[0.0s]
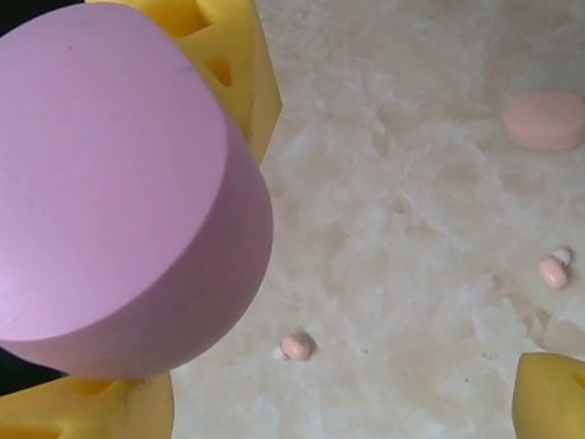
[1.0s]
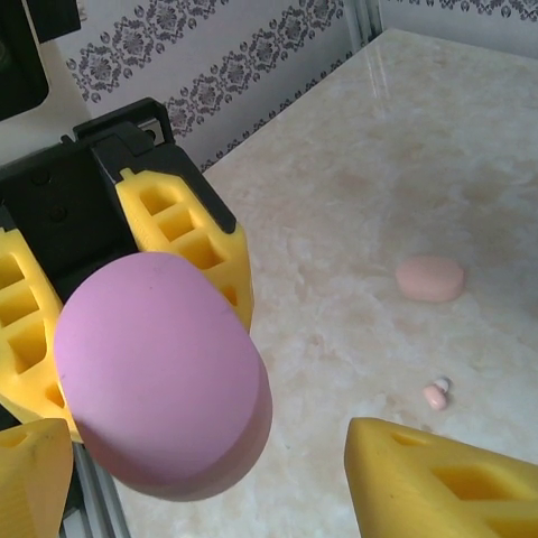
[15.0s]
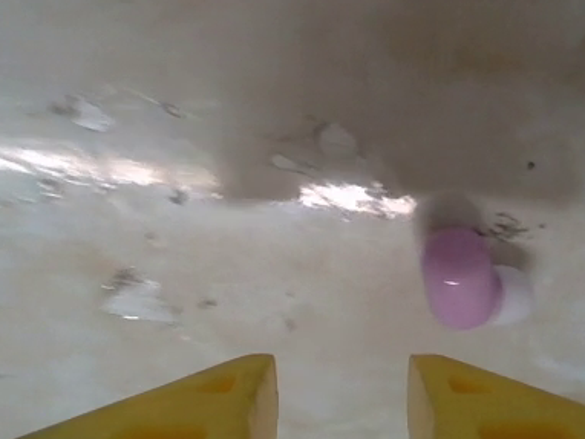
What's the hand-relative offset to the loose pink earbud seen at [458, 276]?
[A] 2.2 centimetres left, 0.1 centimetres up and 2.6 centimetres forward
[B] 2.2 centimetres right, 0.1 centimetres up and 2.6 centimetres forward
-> B
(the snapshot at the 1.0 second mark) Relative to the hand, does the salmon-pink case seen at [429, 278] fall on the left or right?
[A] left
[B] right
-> B
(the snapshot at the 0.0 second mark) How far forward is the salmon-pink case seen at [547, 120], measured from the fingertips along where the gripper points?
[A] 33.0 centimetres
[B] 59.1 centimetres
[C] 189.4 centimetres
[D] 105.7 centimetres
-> A
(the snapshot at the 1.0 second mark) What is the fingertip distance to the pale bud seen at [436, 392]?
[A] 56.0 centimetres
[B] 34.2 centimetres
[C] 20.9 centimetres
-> B
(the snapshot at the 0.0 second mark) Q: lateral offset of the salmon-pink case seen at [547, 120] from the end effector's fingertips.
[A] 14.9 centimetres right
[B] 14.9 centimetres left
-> A
